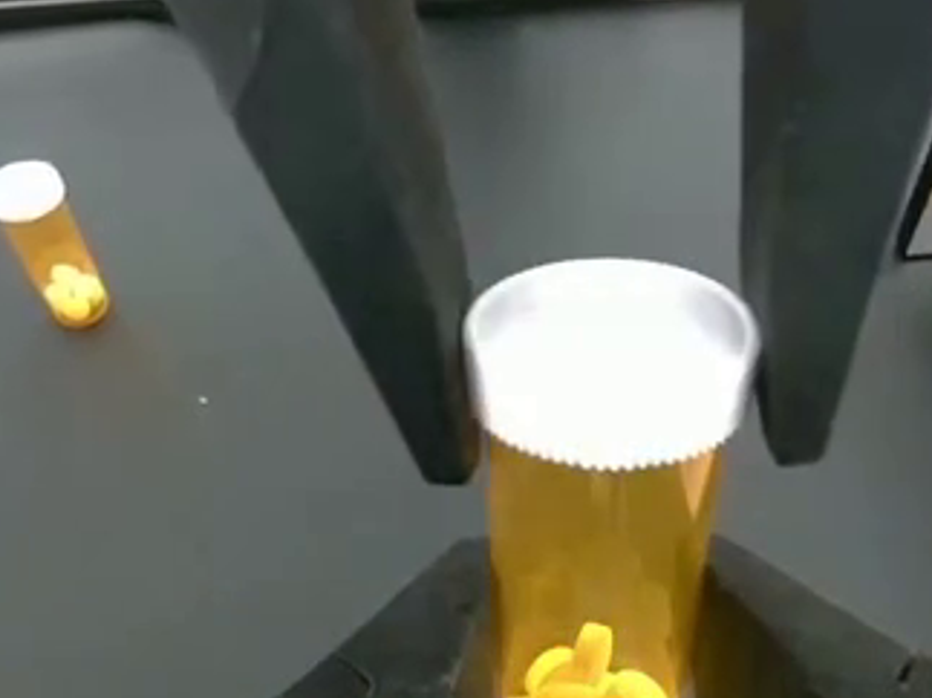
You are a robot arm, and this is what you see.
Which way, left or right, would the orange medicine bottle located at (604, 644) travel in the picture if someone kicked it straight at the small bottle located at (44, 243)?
left
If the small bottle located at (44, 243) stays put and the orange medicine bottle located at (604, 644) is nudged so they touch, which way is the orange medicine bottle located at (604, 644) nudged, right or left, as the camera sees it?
left
